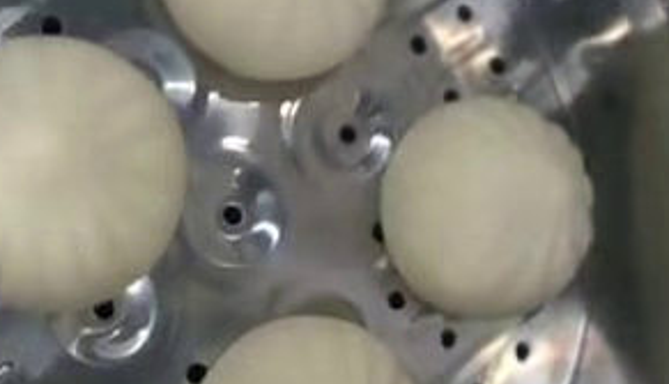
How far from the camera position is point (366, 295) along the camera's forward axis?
0.838ft

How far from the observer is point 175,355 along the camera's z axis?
23.1 cm

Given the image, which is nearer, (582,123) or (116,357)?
(116,357)

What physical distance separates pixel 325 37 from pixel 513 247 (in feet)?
0.278

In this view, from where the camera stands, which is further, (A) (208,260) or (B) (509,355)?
(B) (509,355)

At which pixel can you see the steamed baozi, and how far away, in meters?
(47, 169), 0.190 meters

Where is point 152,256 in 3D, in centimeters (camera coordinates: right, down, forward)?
(-5.1, 1.8, 21.0)

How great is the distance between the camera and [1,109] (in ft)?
0.626

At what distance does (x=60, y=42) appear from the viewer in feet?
0.687

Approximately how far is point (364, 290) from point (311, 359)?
0.166 ft

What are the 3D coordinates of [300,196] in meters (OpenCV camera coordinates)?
(-0.012, 0.002, 0.255)

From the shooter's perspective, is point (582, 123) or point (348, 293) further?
point (582, 123)

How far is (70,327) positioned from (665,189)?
7.91 inches

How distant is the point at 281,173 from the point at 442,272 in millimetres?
63

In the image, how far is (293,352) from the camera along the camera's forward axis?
211 millimetres

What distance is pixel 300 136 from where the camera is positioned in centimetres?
25.9

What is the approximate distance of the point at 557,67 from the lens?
0.290 meters

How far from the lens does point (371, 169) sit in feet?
0.870
